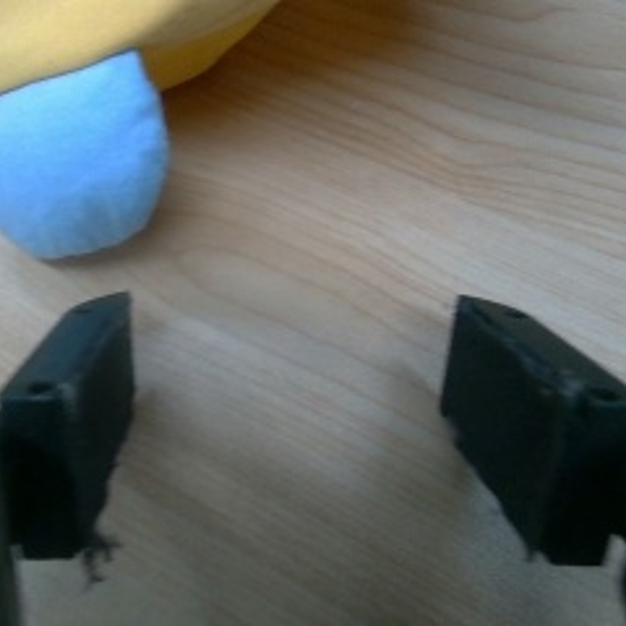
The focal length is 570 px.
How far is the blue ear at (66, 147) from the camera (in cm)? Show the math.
Real span ≈ 3.1 cm
Opposite edges: (45, 82), (100, 245)
Apparent span = √((100 - 45)² + (245 - 82)²) = 172 px
Distance = focal length · real span / apparent span = 570 · 3.1 / 172 = 10.3 cm
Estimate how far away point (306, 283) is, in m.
0.122
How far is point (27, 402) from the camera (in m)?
0.063
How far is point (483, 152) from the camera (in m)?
0.141
